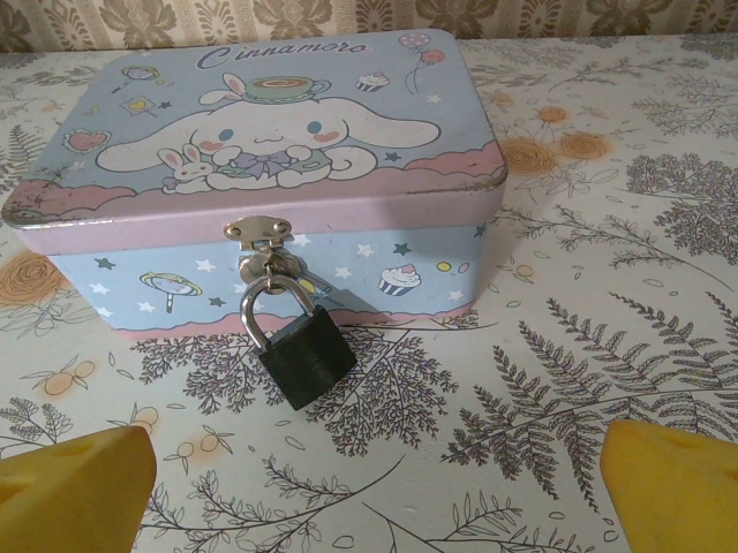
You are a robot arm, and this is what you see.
1. Is the metal clasp still farther away than 200 millimeters along the line the tool tip is pointing?
No.
2. Determine if the end effector, advanced 40 millimeters along its pointing direction, would still be short of the padlock.
Yes.
3. Please say distance from gripper finger tip until the pale blue box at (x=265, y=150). I need it in millimeters. Tell me briefly.
My estimate: 117 millimeters.
4. To center the gripper on the metal clasp, go left or right? Tell me briefly.
Left, that's it.
5. The padlock, relative to the gripper: left side or right side? Tell me briefly.
Left, I think.
